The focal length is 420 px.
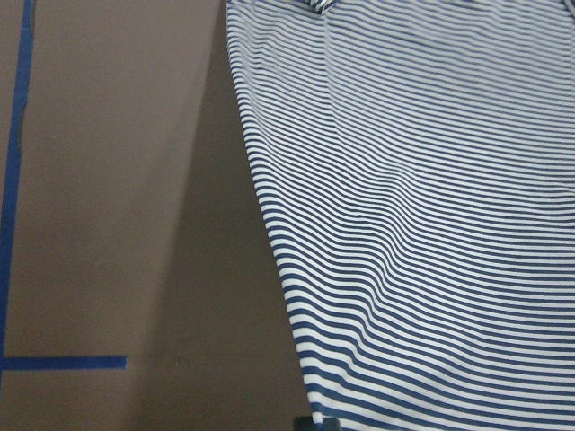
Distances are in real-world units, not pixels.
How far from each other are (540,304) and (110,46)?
0.398 meters

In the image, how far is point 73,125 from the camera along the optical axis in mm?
341

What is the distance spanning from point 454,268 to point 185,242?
0.700 feet

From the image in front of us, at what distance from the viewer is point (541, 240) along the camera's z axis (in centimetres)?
34.2

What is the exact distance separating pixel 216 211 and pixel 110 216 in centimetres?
8.5

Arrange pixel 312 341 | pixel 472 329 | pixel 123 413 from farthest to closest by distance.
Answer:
pixel 123 413 → pixel 472 329 → pixel 312 341

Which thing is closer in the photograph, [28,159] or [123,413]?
[123,413]

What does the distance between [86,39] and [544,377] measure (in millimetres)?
427

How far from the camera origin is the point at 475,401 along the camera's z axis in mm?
246

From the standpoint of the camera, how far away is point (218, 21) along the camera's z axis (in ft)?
1.221

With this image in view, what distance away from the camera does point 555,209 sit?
1.186 ft

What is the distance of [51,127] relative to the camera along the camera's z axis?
0.337m

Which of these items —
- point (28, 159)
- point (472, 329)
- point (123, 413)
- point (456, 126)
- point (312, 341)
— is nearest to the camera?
point (312, 341)

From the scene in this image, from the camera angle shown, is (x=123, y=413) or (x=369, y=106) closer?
(x=123, y=413)

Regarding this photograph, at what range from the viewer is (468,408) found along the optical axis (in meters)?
0.240

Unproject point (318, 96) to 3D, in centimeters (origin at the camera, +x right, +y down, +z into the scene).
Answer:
(2.6, -10.4, 35.6)

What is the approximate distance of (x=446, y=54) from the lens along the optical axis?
0.415 meters

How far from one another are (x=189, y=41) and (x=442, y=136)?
0.798 feet

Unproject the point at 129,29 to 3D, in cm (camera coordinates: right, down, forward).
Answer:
(-13.5, -16.2, 35.7)

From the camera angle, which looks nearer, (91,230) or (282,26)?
(91,230)

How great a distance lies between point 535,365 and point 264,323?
196 mm

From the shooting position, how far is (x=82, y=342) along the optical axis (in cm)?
31.3

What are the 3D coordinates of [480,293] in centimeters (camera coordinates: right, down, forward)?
(14.1, 5.5, 30.8)
